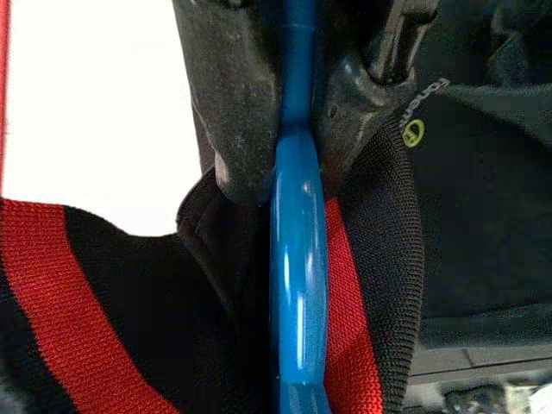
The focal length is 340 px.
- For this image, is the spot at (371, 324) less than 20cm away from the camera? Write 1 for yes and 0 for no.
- 1
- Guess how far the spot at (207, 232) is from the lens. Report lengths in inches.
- ~3.7in
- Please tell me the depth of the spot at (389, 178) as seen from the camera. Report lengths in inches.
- ~3.7in
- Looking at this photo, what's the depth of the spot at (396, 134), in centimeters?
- ~9.9cm
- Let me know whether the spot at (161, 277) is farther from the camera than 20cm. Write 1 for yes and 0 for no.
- 0
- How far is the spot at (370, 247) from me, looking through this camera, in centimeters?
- ~8.8cm
